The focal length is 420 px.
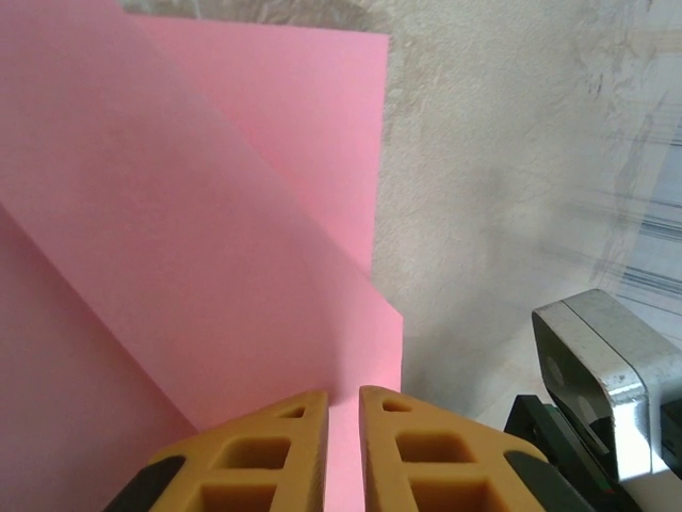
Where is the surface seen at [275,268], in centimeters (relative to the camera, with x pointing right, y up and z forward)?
(-1.2, -0.3, 8.1)

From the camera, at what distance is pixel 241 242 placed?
0.07 meters

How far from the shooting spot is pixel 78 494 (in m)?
0.07

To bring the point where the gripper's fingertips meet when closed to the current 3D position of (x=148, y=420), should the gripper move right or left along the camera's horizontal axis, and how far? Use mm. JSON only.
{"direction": "left", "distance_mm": 34}

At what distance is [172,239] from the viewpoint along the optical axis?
64mm

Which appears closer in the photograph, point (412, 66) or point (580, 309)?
point (412, 66)

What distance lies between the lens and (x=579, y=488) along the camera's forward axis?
143 millimetres

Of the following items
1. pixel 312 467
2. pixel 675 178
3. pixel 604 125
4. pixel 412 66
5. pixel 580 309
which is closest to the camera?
pixel 312 467

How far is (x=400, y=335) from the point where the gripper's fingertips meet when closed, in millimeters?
39

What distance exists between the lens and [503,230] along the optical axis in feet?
0.57

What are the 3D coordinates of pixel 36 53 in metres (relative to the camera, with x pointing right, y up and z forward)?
(-0.034, 0.023, 0.047)

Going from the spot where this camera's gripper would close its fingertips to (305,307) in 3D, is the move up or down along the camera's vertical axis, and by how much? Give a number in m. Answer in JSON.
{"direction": "up", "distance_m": 0.022}

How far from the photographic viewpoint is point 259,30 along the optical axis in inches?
2.62

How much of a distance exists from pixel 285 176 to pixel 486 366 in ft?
0.59

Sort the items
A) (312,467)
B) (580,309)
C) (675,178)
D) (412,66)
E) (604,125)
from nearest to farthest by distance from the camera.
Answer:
(312,467)
(412,66)
(580,309)
(604,125)
(675,178)

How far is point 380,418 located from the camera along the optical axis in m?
0.07

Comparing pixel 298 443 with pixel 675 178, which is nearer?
pixel 298 443

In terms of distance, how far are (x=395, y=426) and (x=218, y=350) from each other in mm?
35

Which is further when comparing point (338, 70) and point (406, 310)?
point (406, 310)

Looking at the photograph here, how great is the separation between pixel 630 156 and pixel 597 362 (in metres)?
0.29

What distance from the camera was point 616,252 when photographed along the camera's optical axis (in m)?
0.43

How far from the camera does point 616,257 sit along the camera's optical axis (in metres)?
0.45

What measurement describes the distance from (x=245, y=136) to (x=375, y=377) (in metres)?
0.08

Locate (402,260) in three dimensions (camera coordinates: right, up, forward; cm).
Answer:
(1.9, -0.2, 12.2)

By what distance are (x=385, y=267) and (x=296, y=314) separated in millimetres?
36

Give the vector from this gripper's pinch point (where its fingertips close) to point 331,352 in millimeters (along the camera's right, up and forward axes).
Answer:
(-2, 10, 8)

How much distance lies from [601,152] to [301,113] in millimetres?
250
